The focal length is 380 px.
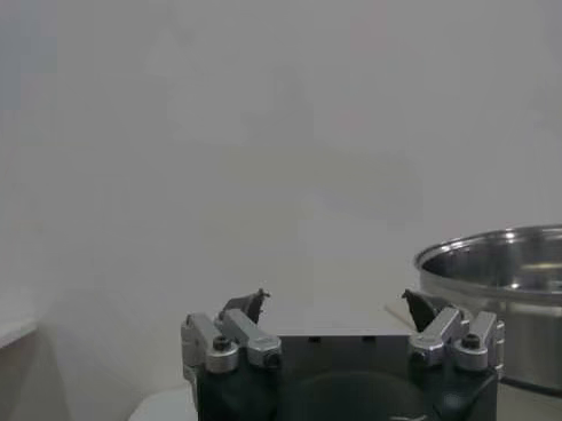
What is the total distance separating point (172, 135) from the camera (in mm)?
669

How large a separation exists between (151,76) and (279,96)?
0.219 metres

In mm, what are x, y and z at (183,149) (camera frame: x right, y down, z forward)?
(-166, -106, 670)

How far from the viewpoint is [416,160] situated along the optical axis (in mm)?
647

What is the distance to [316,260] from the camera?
680 millimetres

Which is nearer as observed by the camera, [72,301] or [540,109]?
[540,109]

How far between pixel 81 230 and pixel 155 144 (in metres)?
0.205

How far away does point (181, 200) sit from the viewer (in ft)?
2.240

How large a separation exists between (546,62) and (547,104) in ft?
0.237

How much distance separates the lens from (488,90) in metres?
0.625

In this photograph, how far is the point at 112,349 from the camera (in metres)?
0.730

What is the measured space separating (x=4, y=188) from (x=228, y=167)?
39.4 centimetres

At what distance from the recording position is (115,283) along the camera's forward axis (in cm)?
71.2

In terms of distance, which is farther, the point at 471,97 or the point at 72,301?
the point at 72,301

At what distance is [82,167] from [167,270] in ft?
0.758

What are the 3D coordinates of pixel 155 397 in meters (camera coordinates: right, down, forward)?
(-0.225, 0.337, 0.696)

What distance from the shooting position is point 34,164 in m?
0.691

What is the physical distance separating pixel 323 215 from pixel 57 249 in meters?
0.481

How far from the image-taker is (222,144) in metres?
0.665

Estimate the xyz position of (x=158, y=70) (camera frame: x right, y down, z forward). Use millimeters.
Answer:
(-205, -237, 656)
